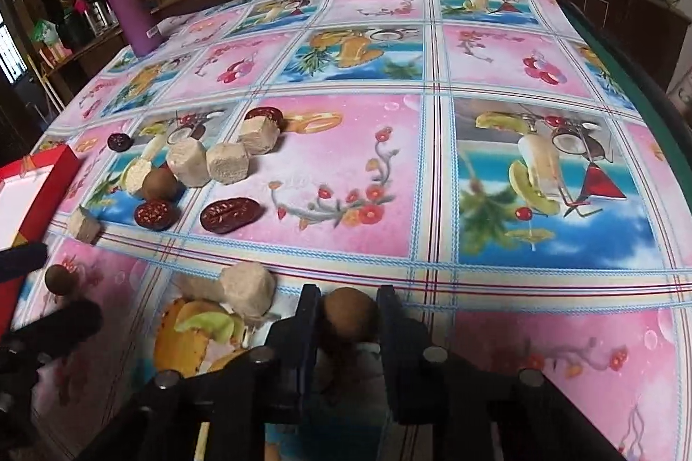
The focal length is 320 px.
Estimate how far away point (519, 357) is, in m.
0.10
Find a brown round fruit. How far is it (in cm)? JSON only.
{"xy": [350, 311], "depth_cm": 11.0}
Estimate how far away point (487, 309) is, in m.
0.12
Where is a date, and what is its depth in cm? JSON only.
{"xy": [220, 218], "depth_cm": 15.5}
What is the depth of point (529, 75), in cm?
21.5
